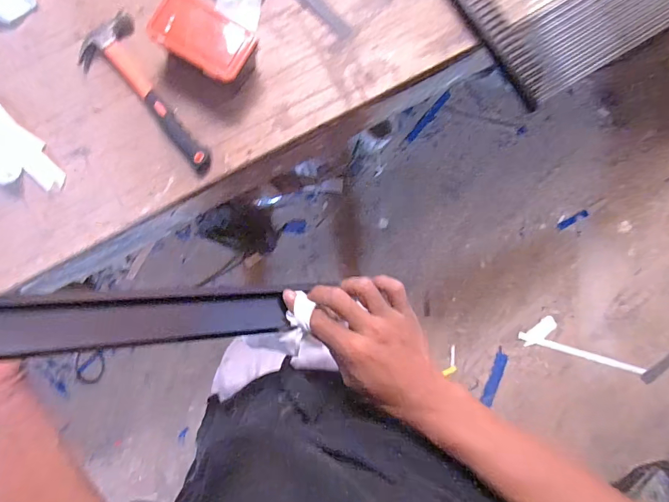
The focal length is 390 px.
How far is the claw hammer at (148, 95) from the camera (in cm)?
58.5
